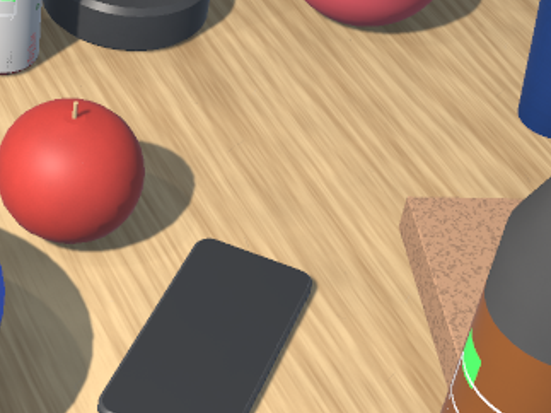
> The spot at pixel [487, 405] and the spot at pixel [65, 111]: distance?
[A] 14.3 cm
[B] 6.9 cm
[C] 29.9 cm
C
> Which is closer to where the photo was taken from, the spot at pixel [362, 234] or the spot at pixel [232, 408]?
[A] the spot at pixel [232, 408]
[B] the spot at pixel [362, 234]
A
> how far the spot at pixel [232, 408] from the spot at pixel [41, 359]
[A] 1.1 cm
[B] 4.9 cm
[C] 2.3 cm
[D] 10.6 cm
D
